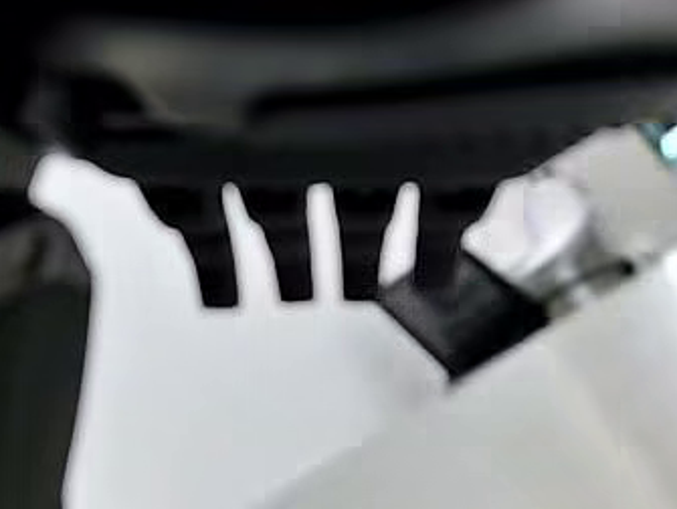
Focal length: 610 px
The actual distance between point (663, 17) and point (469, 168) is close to 2.5 cm.
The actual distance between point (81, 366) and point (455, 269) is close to 7.7 cm.
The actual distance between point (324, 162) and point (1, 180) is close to 3.4 cm.
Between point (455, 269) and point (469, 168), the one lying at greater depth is point (455, 269).
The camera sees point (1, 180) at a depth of 6.7 cm.
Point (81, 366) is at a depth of 7.2 cm.
